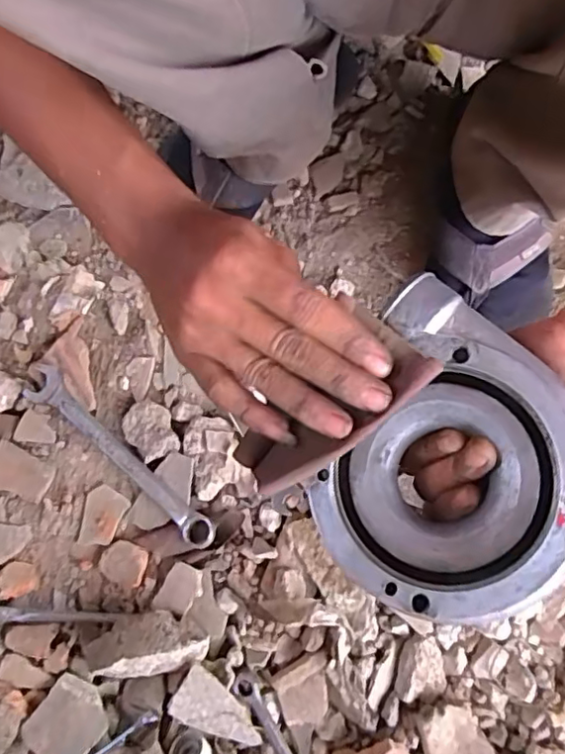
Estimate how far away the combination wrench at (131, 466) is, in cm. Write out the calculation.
Opposite edges: (34, 376), (207, 547)
Physical size across the view ≈ 20.0 cm
Apparent size = √((207 - 34)² + (547 - 376)²) = 243 px
Focal length ≈ 600 px
Depth = focal length × physical size / apparent size = 600 × 20.0 / 243 = 49.4 cm
